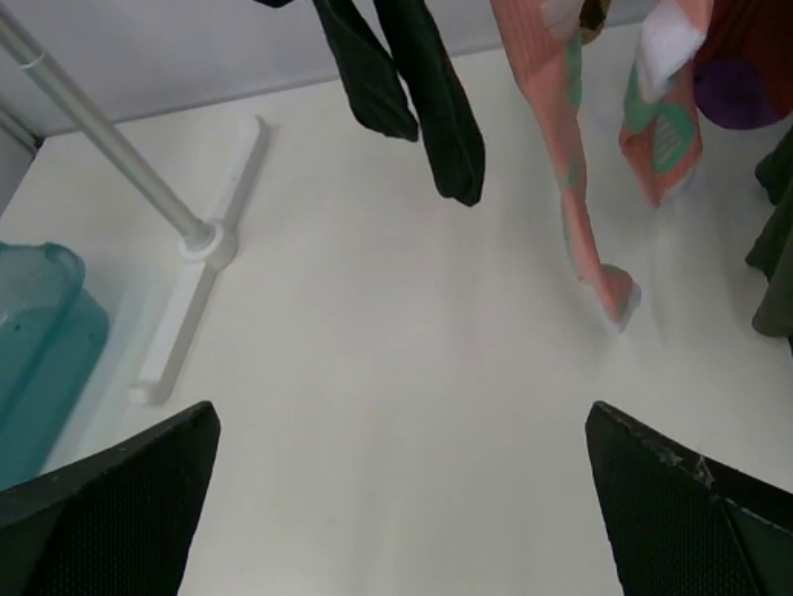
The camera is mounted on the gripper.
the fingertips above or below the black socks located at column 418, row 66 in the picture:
below
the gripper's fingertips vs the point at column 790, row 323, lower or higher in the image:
lower
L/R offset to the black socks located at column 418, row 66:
right 0.6 centimeters
